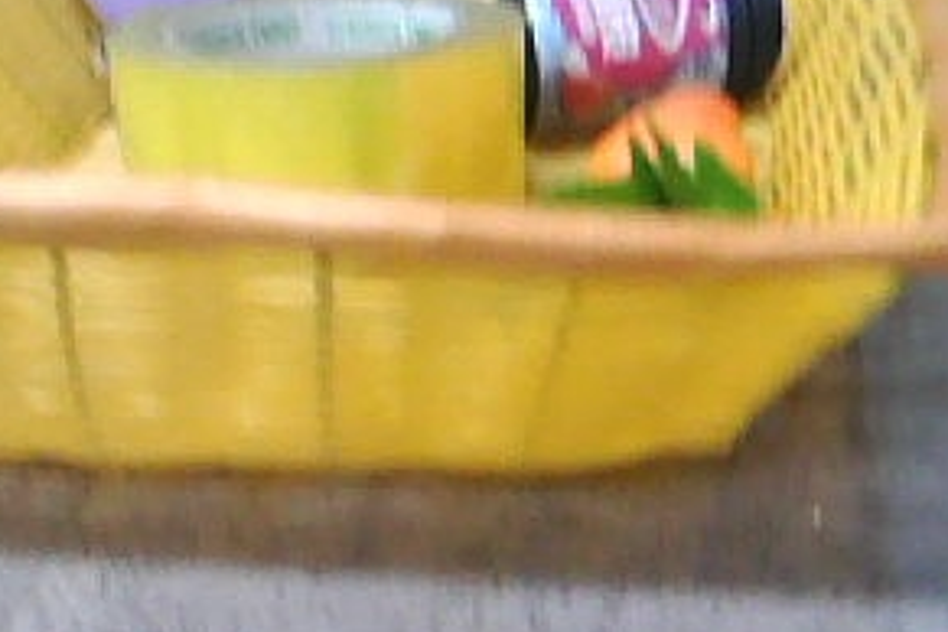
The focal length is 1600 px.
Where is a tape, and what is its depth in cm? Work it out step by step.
Pixel: (317, 86)
Endpoints: (113, 69), (522, 101)
Apparent span = √((522 − 113)² + (101 − 69)²) = 410 px
Actual span ≈ 10.6 cm
Depth = focal length × actual span ÷ apparent span = 1600 × 10.6 ÷ 410 = 41.4 cm
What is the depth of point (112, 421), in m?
0.31
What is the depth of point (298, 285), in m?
0.27
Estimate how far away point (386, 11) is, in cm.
46.1
